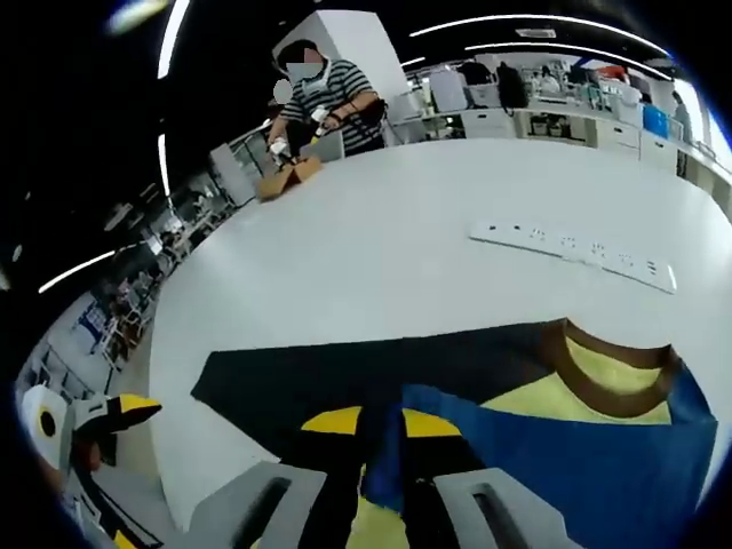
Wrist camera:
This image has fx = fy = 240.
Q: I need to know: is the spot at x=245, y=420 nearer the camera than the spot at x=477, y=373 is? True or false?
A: false
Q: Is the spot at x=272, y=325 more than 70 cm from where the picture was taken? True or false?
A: false
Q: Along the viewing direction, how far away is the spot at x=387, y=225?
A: about 39.1 cm
